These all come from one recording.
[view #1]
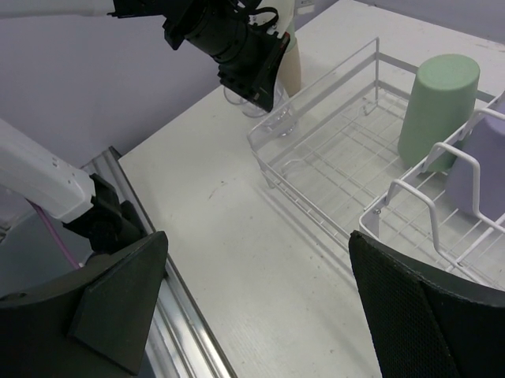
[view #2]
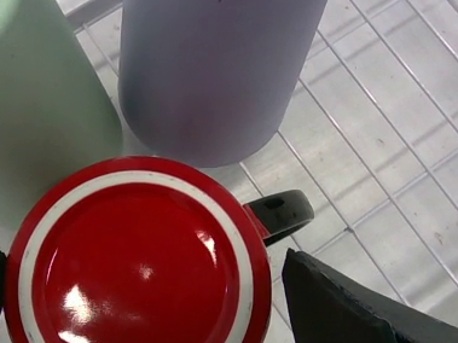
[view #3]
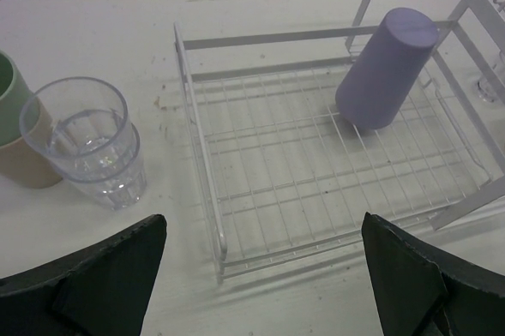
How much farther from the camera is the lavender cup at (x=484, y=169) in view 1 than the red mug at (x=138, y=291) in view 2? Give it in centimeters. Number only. 18.2
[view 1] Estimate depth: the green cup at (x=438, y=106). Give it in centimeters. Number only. 34.3
